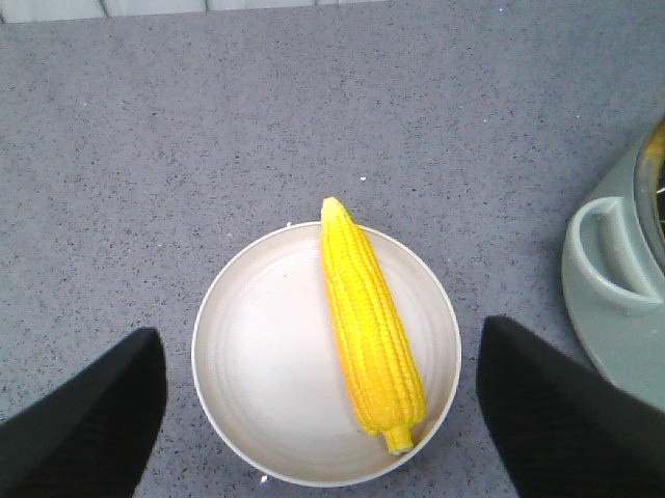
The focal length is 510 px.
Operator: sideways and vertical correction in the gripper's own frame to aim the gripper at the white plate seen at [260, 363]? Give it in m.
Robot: Left 0.042 m, down 0.166 m
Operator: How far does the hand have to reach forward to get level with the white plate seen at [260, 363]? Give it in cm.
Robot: 22.3 cm
